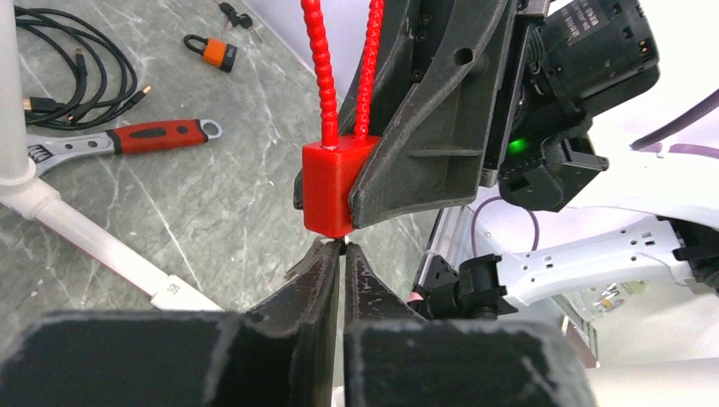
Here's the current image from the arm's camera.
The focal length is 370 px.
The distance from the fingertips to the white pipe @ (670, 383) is 0.175 m.
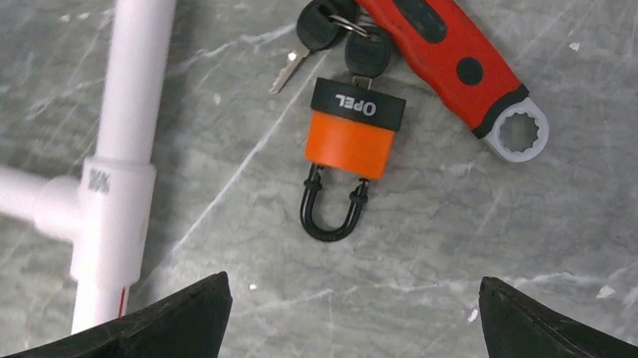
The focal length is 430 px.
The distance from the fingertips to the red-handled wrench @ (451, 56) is 0.128 m.
